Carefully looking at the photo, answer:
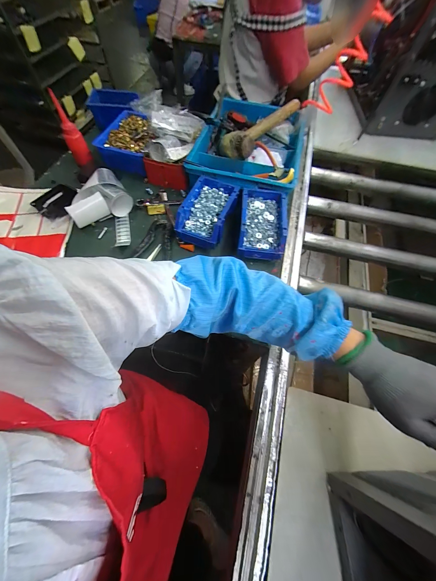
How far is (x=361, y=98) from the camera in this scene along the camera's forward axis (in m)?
0.934

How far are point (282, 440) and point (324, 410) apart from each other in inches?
3.60

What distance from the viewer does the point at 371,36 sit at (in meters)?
0.767

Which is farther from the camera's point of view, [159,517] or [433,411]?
[159,517]

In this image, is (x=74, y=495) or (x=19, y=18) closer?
(x=74, y=495)

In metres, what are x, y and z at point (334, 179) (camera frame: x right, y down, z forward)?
(0.397, -0.380, 0.744)

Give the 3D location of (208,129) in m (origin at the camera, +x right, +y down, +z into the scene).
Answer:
(-0.027, -0.482, 0.654)

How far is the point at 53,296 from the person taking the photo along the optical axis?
145 millimetres

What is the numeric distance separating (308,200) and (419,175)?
488mm

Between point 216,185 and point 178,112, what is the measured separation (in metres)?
0.244

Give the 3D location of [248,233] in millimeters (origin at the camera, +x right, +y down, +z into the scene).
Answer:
(70, -130, 500)

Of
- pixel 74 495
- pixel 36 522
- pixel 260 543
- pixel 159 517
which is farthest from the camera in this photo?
pixel 159 517

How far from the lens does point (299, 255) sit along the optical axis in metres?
0.562

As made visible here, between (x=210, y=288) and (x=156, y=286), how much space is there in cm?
6.7

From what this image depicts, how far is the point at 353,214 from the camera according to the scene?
0.667 metres

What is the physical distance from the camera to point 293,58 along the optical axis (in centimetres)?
79.1

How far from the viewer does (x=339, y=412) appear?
1.277 ft

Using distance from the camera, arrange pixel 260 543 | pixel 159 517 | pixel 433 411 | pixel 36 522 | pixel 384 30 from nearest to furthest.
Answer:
1. pixel 36 522
2. pixel 433 411
3. pixel 260 543
4. pixel 159 517
5. pixel 384 30

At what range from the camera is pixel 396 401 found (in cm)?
23.0

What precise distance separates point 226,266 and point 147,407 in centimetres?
36.5

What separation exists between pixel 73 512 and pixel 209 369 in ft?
2.260

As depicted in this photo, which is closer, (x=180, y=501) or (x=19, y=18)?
(x=180, y=501)

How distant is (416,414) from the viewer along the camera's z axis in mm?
217
